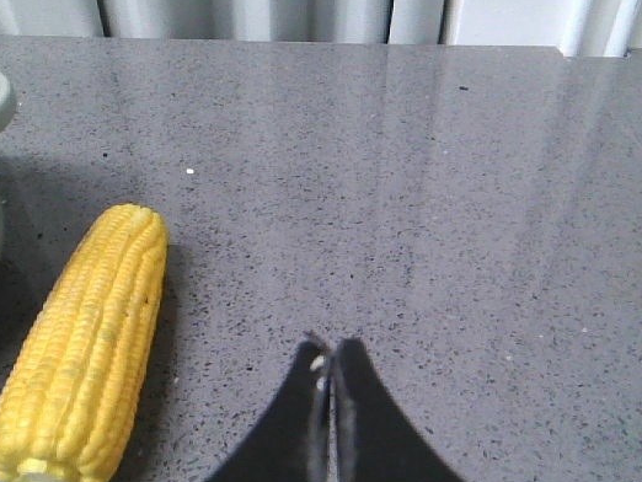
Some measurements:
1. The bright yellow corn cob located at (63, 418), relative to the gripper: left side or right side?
left
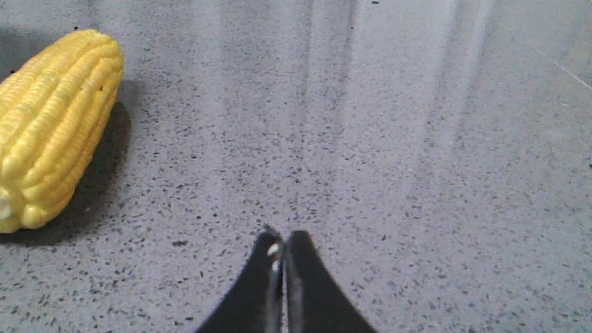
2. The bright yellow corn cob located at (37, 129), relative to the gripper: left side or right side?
left
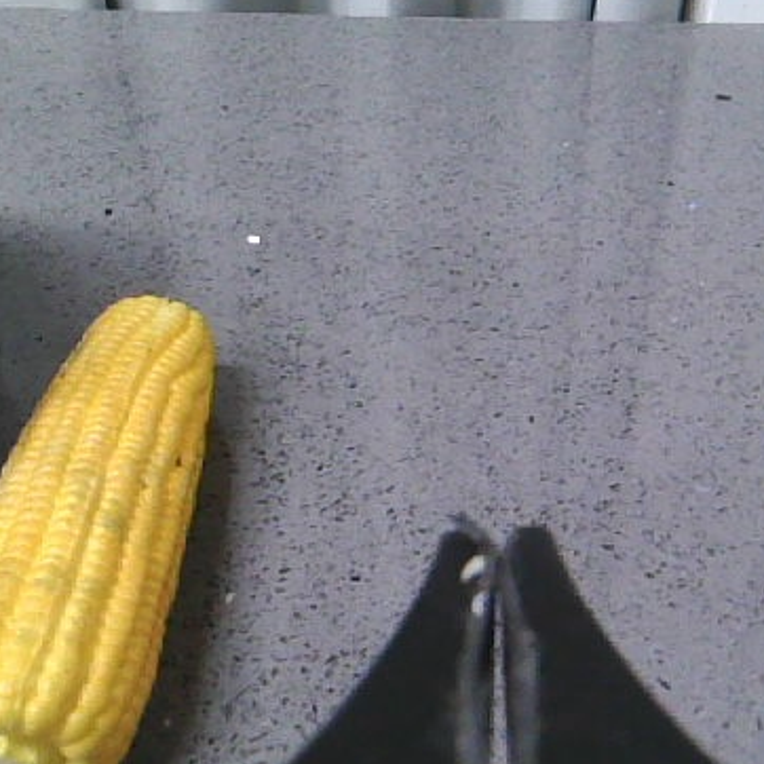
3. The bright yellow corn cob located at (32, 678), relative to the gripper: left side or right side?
left
